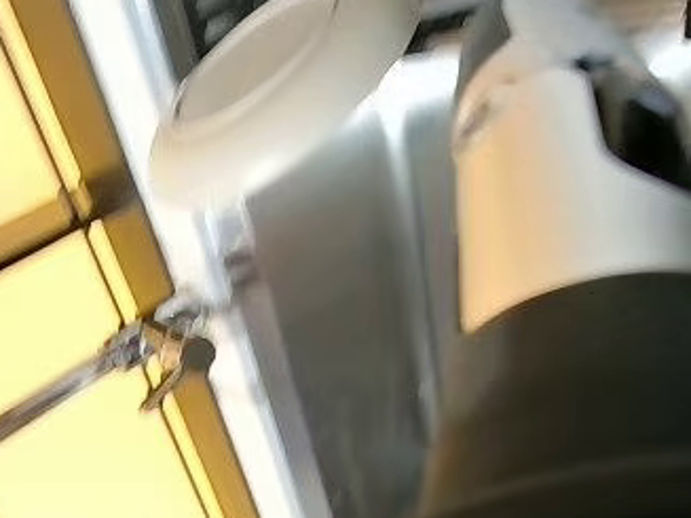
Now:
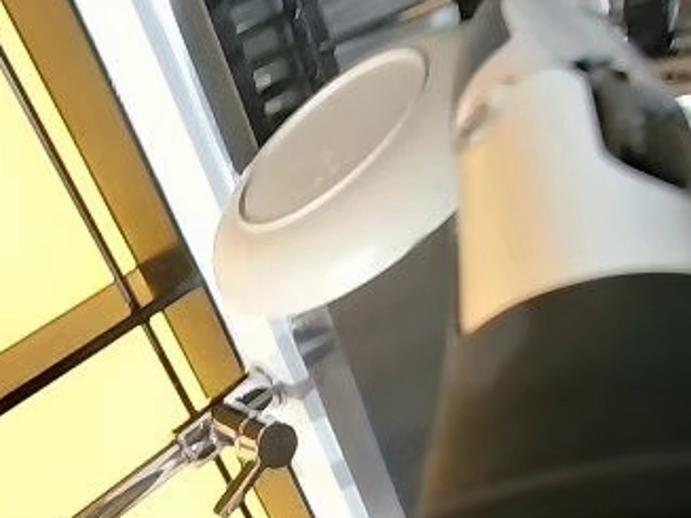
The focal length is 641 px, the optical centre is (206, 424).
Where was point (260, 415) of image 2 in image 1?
[185, 330]
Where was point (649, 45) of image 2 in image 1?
hidden
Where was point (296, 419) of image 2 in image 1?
[218, 337]
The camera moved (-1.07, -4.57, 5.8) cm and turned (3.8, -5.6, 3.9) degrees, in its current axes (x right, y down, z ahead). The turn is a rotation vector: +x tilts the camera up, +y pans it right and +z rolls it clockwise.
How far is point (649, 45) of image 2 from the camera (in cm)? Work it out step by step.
Same point in image 1: hidden, so can't triangulate
Depth by eye ~ 29.6 cm
